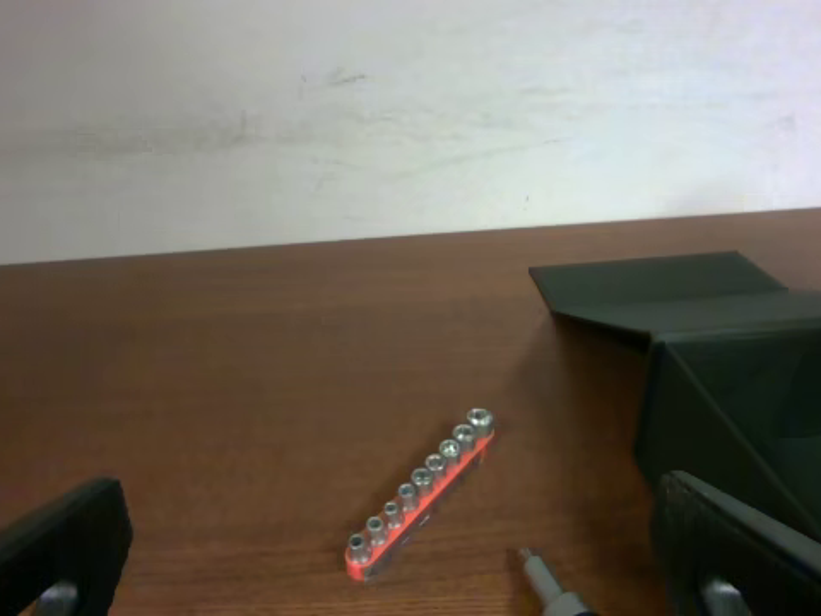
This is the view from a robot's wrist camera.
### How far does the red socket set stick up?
22 mm

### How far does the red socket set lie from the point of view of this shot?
269 mm

